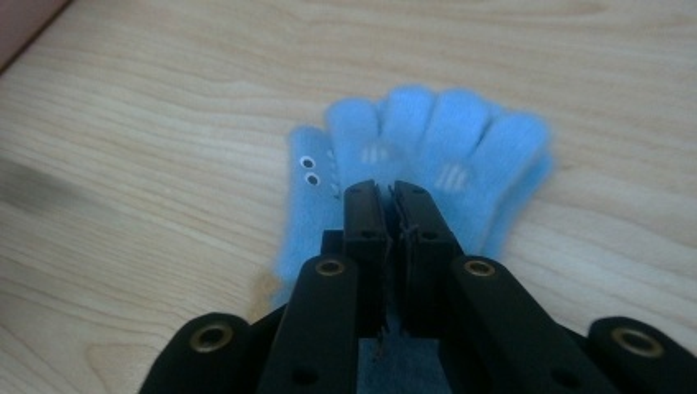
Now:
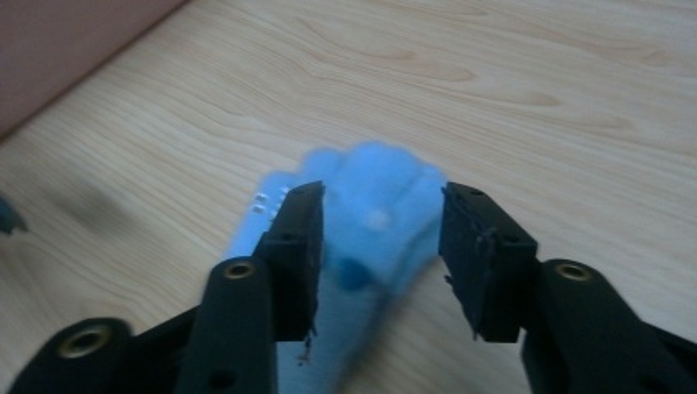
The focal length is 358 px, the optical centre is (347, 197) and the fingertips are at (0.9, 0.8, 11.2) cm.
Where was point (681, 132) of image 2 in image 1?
out of view
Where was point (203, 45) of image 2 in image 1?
[154, 4]
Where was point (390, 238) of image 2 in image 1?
[473, 196]
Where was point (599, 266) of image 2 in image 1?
out of view
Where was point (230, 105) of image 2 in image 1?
[211, 71]
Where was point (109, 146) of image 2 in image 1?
[64, 147]
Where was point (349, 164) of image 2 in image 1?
[393, 117]
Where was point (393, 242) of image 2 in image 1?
[481, 198]
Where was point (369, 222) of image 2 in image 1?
[446, 183]
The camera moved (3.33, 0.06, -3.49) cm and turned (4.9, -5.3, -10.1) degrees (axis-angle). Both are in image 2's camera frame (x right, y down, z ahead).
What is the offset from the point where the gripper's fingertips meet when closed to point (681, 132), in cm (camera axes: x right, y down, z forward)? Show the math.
In image 1: out of view, so can't triangulate
Depth: about 18.1 cm
Right of the camera: about 17.1 cm
Down from the camera: about -3.4 cm
Offset = (right, down, depth) - fingertips = (17.1, -3.4, 18.1) - (0.9, 0.8, 11.2) = (16.2, -4.2, 6.9) cm
Between the fingers? no
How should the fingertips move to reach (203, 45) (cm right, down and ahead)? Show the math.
In image 1: (154, 4)
Lens distortion: small
Without the rotation = (154, 4) rotated by (-4.9, 5.3, 10.1) degrees = (232, 23)
Disparity in x = 232 - 203 = 29 px
Pixels from centre = 232 - 347 = -115 px
Depth = (focal length * move right - pixels from centre * move ahead) / disparity = (358 * 3.33 - (-115) * (-3.49)) / 29 = (1192.14 - 401.35) / 29 = 790.79 / 29 = 27.3 cm
Right of the camera: about -11.0 cm
Down from the camera: about -11.7 cm
Offset = (right, down, depth) - fingertips = (-11.0, -11.7, 27.3) - (0.9, 0.8, 11.2) = (-11.9, -12.5, 16.1) cm
Between the fingers? no
